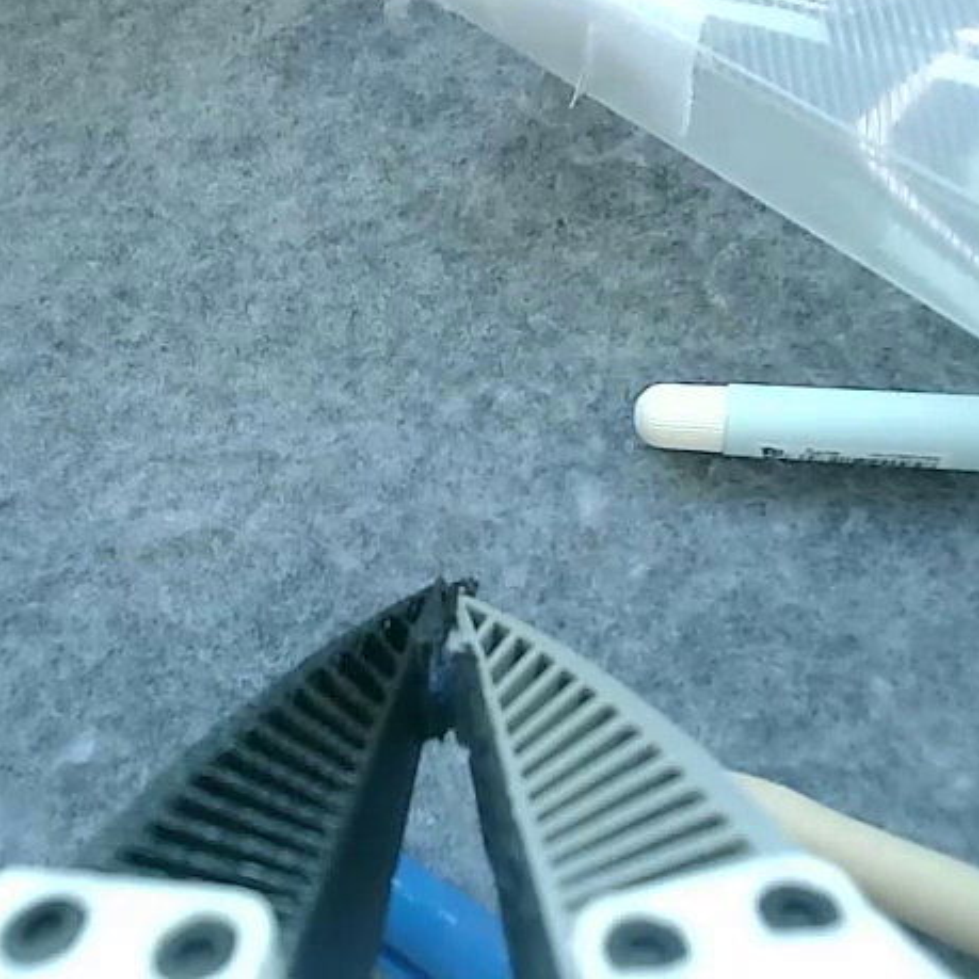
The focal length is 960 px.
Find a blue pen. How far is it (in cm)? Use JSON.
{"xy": [436, 935], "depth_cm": 14.5}
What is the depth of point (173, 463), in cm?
19.9
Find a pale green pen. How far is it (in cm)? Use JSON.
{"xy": [881, 431], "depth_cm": 17.3}
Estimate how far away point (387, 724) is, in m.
0.108
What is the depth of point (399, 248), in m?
0.213
